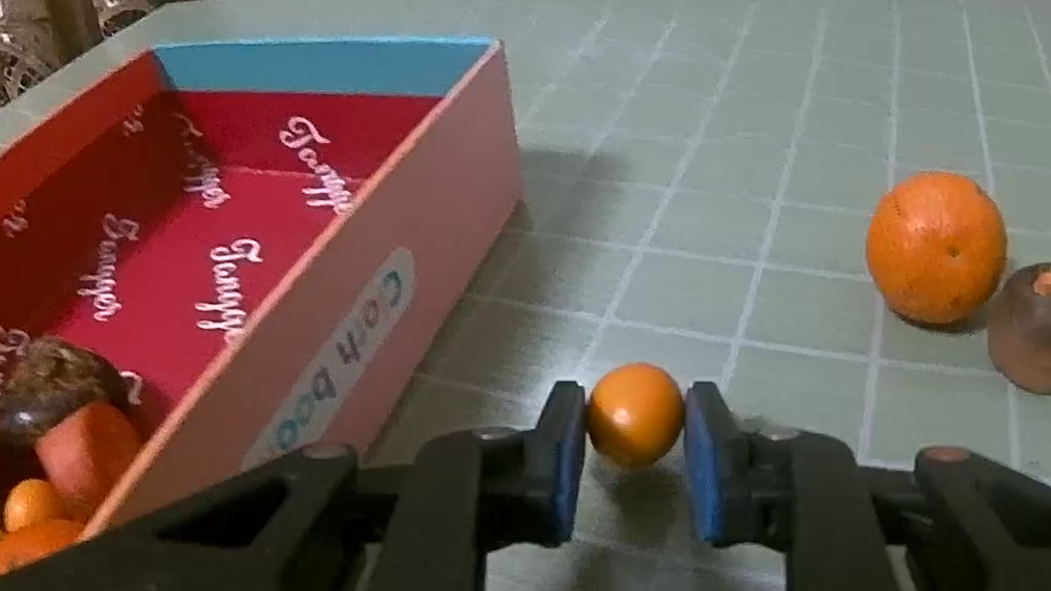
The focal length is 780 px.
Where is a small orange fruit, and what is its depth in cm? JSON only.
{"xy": [939, 230], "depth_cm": 18.4}
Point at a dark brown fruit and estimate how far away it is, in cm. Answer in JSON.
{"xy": [1043, 319], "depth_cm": 16.9}
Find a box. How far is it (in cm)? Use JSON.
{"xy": [259, 226], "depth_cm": 26.1}
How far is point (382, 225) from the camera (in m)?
0.174
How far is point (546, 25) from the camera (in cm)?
41.4
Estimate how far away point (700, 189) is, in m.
0.267
